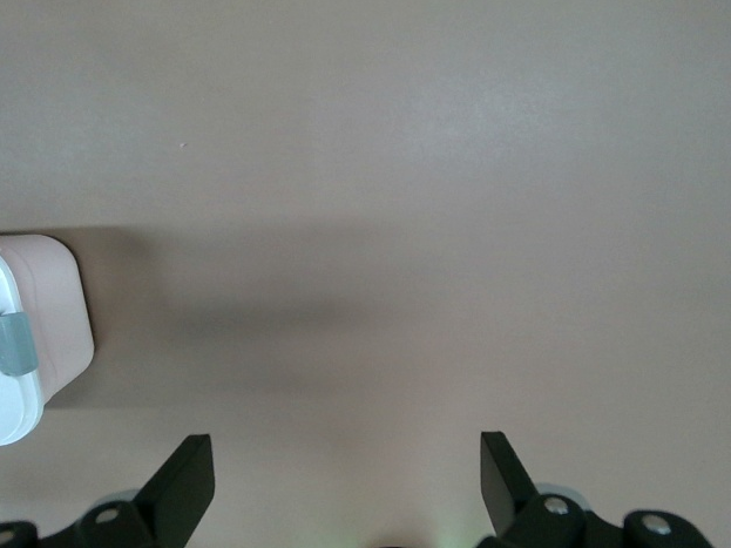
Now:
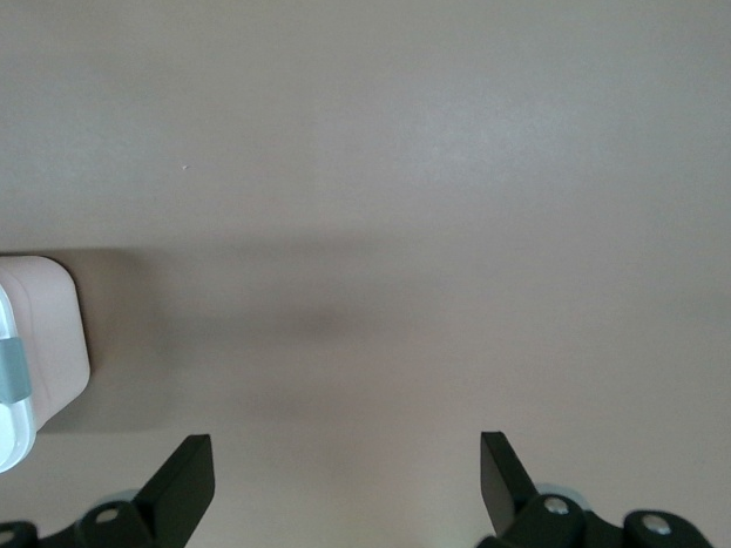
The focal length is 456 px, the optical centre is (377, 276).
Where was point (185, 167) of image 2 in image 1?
[183, 145]
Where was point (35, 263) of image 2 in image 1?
[38, 241]
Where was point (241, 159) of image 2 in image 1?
[237, 136]
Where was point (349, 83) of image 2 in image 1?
[344, 59]
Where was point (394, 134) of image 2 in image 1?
[390, 110]
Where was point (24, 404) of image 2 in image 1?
[31, 377]
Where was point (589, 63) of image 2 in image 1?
[584, 37]
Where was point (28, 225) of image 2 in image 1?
[29, 205]
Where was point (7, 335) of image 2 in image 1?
[13, 309]
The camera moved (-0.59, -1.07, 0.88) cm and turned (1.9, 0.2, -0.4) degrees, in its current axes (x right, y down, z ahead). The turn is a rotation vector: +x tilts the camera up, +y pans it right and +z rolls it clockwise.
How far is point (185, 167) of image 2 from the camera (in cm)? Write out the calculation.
In image 1: (183, 145)
Lens distortion: small
With the camera's turn undone = (183, 145) rotated by (-1.9, -0.2, 0.4) degrees = (184, 160)
Disparity in y = 160 - 167 = -7 px, too small to triangulate
Depth ≈ 54.5 cm
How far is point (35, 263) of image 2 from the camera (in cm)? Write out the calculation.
In image 1: (38, 241)
Lens distortion: small
With the camera's turn undone = (38, 241) rotated by (-1.9, -0.2, 0.4) degrees = (36, 254)
Disparity in y = 254 - 263 = -9 px, too small to triangulate
Depth ≈ 53.4 cm
